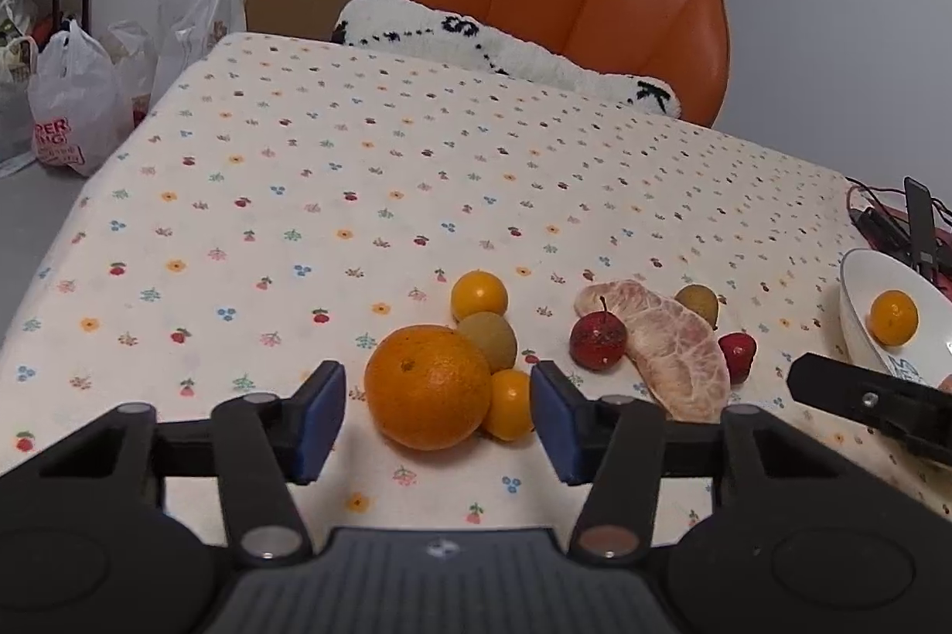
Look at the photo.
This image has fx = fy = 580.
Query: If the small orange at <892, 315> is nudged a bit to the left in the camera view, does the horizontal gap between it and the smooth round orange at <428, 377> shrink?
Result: Yes
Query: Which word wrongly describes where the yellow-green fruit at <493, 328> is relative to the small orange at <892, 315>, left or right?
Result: Right
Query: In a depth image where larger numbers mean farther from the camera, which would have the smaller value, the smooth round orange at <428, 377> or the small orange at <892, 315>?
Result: The smooth round orange
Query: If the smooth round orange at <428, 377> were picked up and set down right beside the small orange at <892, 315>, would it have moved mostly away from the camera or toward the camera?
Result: Away from the camera
